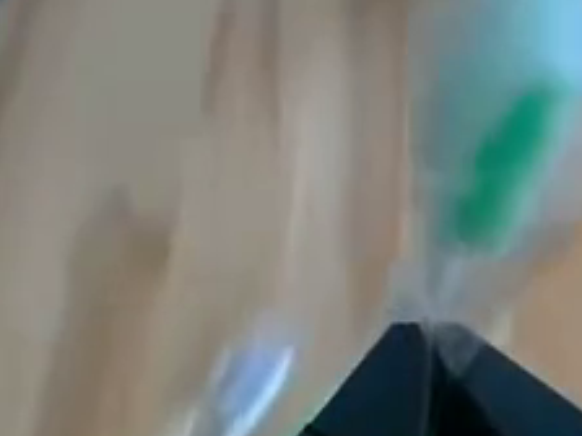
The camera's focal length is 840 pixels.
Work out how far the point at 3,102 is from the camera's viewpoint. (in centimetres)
35.4 cm
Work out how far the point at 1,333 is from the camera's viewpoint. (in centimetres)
31.1 cm
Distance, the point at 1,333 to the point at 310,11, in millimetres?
188 mm
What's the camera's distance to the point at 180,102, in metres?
0.357 m
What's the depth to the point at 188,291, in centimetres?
32.0 cm
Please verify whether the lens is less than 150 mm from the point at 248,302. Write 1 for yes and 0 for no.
0
